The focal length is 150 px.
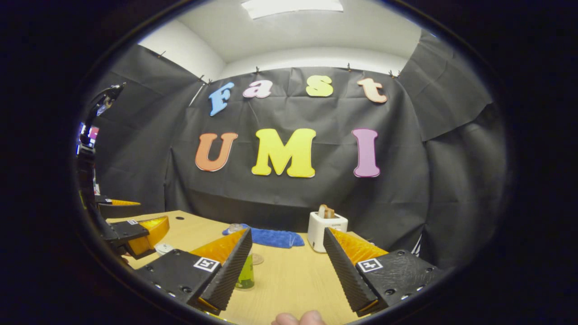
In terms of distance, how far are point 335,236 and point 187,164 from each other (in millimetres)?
1102

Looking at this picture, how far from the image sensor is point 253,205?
73.9 cm

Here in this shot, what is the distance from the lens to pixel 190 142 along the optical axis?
36.44 inches

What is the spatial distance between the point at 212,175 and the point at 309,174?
60.2cm

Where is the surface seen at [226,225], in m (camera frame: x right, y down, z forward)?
(-0.361, 0.386, 0.700)

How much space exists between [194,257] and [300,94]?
108.4 cm

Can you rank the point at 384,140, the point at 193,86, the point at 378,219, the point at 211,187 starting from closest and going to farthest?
the point at 378,219, the point at 384,140, the point at 211,187, the point at 193,86

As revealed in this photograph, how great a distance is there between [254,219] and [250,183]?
231 millimetres

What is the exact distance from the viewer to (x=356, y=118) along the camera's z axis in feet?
2.540

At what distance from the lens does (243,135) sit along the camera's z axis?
2.878 feet

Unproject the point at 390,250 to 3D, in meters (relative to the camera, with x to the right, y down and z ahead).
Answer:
(0.587, 0.557, 0.542)

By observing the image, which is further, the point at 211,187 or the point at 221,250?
the point at 211,187

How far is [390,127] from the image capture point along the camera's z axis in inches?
27.33

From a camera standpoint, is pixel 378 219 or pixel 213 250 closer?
pixel 213 250

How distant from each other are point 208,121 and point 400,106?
146.4 cm

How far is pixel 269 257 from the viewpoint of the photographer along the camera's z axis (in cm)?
42.1

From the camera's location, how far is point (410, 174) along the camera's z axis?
600 millimetres

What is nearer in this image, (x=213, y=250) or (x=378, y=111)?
(x=213, y=250)

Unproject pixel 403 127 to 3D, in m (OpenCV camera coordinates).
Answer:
(0.713, -0.275, 0.675)

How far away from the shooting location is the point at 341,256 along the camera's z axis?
0.274 feet

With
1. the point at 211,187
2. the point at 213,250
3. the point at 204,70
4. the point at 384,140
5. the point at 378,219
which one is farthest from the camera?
the point at 204,70

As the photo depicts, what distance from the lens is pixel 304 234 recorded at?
694 millimetres

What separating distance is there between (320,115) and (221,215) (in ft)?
3.055
